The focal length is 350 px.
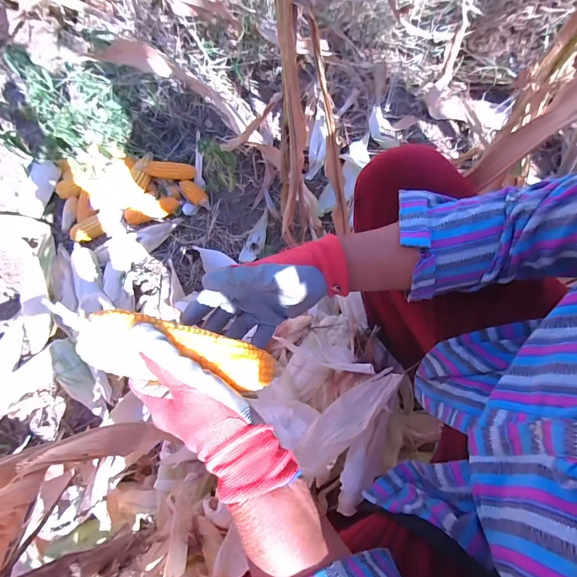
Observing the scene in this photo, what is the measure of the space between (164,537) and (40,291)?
2.020 feet

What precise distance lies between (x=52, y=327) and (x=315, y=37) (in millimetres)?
752

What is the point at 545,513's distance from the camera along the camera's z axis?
21.4 centimetres

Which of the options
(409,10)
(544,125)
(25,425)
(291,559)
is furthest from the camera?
(409,10)

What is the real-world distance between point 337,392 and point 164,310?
0.444 meters

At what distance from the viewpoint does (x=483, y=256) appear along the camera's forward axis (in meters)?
0.350

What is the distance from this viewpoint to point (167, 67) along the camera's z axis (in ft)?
2.806

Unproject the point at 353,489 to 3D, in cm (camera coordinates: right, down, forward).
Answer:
(8.3, 26.0, 44.8)

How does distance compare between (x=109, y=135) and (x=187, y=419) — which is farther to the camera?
(x=109, y=135)

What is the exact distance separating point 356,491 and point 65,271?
2.606ft

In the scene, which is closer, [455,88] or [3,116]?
[455,88]

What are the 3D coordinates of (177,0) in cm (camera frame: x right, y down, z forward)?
(-29.8, -77.5, 95.1)

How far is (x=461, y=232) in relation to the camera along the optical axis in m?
0.350

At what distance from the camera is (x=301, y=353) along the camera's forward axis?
0.576 m

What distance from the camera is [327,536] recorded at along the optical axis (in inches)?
9.76

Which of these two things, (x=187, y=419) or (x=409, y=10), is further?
(x=409, y=10)

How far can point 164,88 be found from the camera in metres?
0.938

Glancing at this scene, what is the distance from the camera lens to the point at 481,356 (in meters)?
0.382

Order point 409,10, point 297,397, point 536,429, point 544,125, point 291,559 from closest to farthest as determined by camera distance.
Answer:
point 291,559 < point 536,429 < point 544,125 < point 297,397 < point 409,10

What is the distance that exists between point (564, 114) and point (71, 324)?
18.58 inches

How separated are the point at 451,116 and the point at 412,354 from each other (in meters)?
0.679

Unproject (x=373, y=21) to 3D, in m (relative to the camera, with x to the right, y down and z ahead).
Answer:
(0.241, -0.757, 1.008)

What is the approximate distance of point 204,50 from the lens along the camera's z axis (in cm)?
90.5
